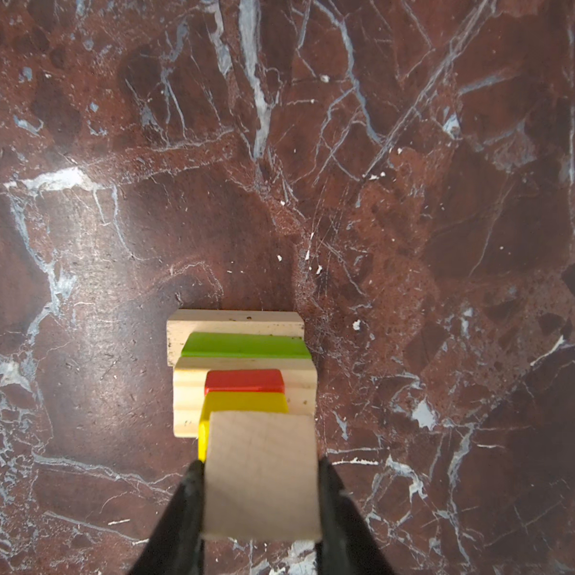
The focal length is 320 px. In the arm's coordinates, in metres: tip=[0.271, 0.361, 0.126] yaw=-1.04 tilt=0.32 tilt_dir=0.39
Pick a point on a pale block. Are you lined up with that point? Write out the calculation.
Pale block: pixel (263, 460)
Where the gripper would land: (252, 475)
Offset right in the image ≈ 0.002 m
Offset up in the image ≈ 0.010 m
Image right, in the arm's axes = (cos(yaw), sin(yaw)) = (cos(-1.04), sin(-1.04)) = (0.506, -0.862)
Image up, in the arm's axes = (-sin(yaw), cos(yaw)) = (0.862, 0.506)
Move = offset right × image right + offset up × image up = 0.002 × (0.506, -0.862) + 0.010 × (0.862, 0.506) = (0.010, 0.003) m
New position = tip + move = (0.271, 0.361) + (0.010, 0.003) = (0.281, 0.364) m
Distance to move = √(0.010² + 0.003²) = 0.010 m
Lined up (within 0.02 m)? 0.010 < 0.02, so yes
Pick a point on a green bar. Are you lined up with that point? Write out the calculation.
Green bar: pixel (205, 344)
Where the gripper would land: (252, 475)
Offset right in the image ≈ -0.020 m
Offset up in the image ≈ 0.016 m
Image right, in the arm's axes = (cos(yaw), sin(yaw)) = (cos(-1.04), sin(-1.04)) = (0.506, -0.862)
Image up, in the arm's axes = (-sin(yaw), cos(yaw)) = (0.862, 0.506)
Move = offset right × image right + offset up × image up = -0.020 × (0.506, -0.862) + 0.016 × (0.862, 0.506) = (0.004, 0.025) m
New position = tip + move = (0.271, 0.361) + (0.004, 0.025) = (0.275, 0.386) m
Distance to move = √(0.004² + 0.025²) = 0.025 m
Lined up (within 0.02 m)? 0.025 ≥ 0.02, so no
